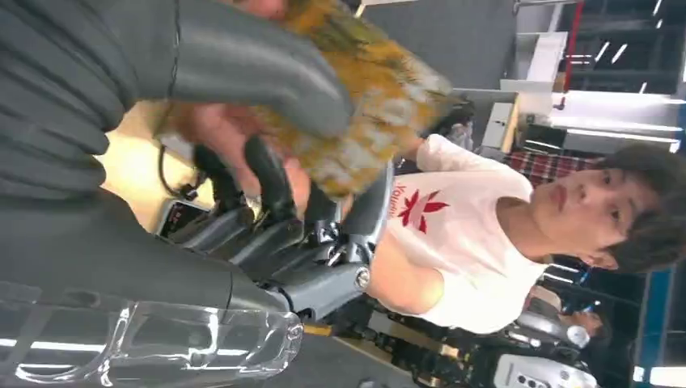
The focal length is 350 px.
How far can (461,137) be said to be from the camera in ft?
6.912

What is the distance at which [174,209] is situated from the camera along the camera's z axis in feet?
1.455

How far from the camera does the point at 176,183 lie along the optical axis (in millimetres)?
452

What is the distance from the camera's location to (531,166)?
5.858ft

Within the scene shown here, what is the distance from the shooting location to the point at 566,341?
1577 mm

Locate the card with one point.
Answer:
(369, 97)

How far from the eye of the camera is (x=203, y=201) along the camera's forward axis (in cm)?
48.4

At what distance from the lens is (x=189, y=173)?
46.5cm

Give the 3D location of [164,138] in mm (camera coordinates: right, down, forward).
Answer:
(-213, -69, 412)

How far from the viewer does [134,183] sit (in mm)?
403
